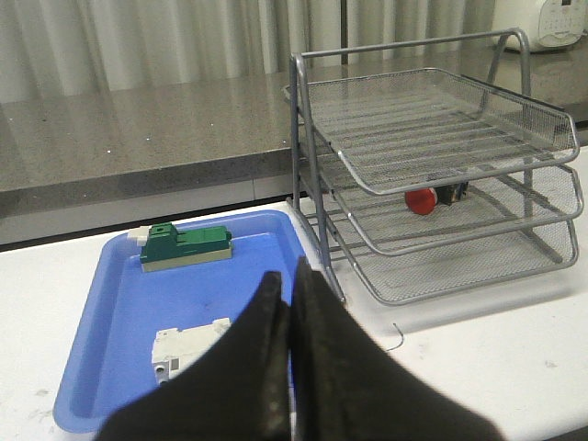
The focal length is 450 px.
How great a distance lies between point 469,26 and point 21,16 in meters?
1.26

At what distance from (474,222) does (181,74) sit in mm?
916

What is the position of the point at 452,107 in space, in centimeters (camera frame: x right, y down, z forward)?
(22.3, -13.2, 64.1)

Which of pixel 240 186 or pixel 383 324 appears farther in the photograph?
pixel 240 186

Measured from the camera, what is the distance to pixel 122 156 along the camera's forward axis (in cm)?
75.6

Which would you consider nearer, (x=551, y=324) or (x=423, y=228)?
(x=551, y=324)

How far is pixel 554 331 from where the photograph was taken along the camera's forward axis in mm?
462

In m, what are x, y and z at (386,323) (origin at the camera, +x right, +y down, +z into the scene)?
(0.100, 0.135, 0.492)

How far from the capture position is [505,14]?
1274mm

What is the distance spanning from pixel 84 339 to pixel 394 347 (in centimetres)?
31.7

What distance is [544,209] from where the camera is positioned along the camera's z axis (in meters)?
0.56

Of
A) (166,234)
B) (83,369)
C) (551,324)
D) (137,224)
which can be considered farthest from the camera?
(137,224)

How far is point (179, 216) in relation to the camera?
74.9 centimetres

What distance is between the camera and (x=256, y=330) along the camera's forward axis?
0.09 metres

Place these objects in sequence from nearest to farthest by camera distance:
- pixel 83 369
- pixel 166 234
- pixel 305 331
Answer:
pixel 305 331 < pixel 83 369 < pixel 166 234

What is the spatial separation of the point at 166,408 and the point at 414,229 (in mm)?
607

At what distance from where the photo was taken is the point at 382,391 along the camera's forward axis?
67 millimetres

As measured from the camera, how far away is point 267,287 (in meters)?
0.11

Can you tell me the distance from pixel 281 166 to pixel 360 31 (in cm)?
78.2

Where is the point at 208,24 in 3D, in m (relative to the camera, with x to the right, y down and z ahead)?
(-0.240, -0.486, 1.254)

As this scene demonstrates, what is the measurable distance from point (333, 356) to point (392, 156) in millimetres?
458

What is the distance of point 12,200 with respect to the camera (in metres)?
0.67
